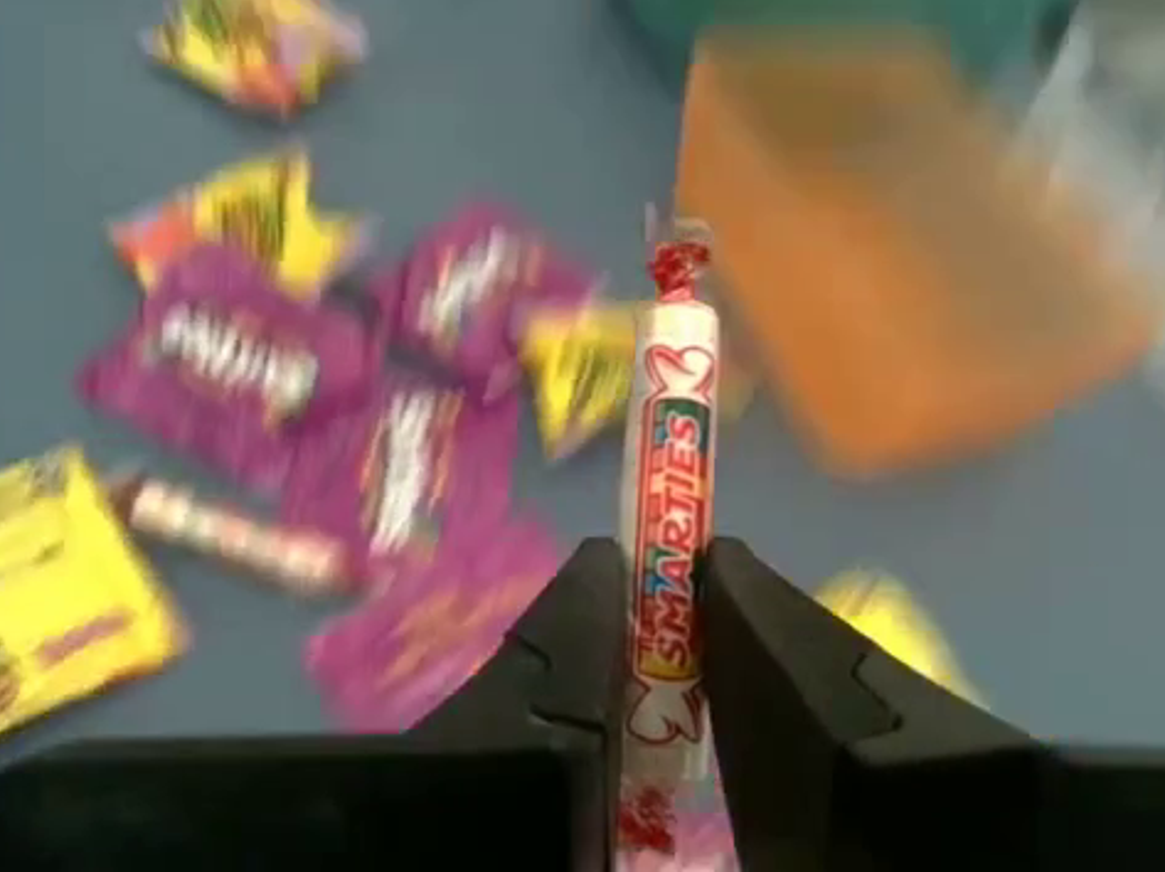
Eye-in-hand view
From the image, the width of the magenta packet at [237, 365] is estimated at 7.9 centimetres.
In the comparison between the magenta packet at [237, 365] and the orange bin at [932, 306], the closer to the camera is the magenta packet.
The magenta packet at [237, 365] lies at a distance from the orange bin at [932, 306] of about 30.8 centimetres.
